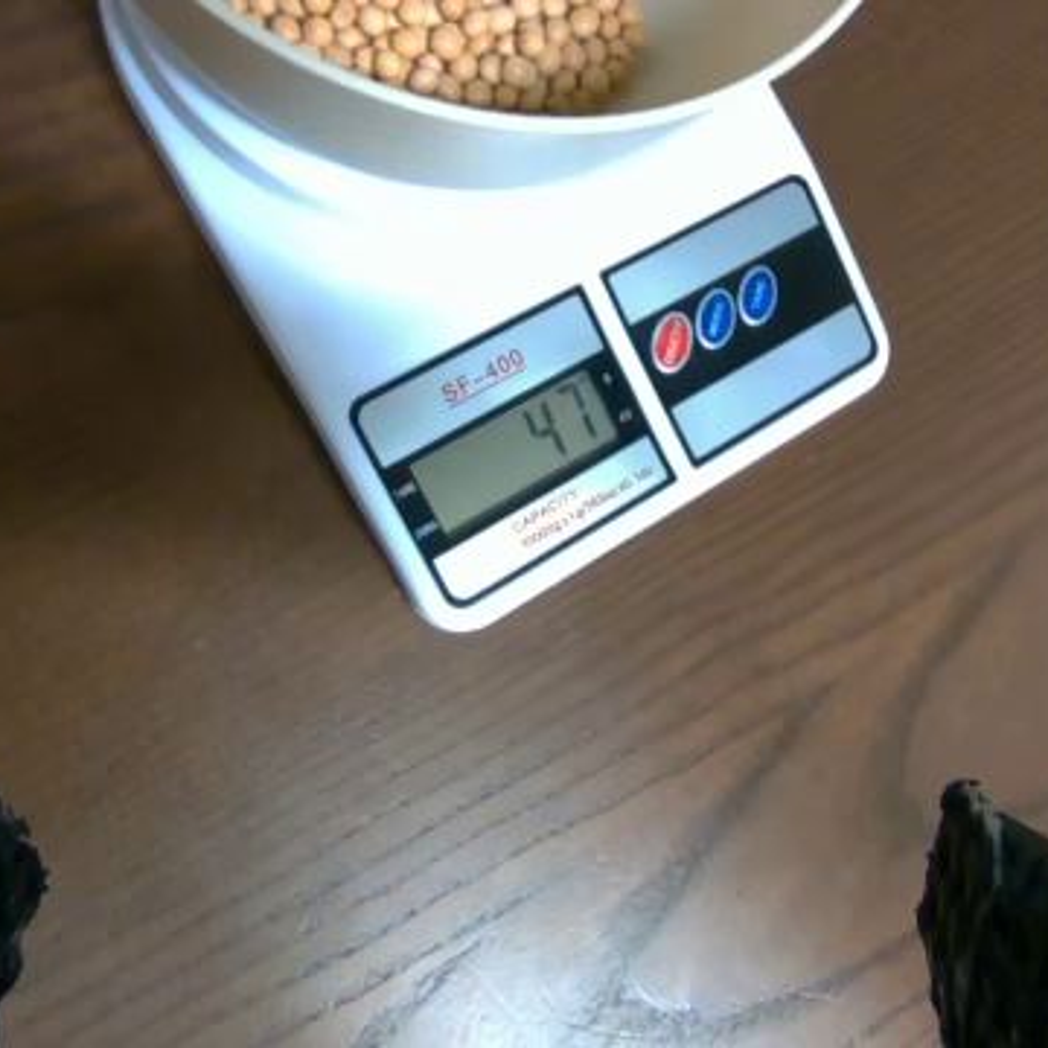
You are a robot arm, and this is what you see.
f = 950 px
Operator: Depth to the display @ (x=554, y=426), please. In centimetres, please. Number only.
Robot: 23.1
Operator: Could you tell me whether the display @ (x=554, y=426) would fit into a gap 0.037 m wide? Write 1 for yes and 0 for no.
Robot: 1
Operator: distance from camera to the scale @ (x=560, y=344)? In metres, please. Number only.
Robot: 0.232
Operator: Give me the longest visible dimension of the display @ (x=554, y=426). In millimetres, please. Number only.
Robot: 51
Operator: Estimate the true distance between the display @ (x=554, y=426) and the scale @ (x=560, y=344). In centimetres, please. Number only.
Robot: 2.0
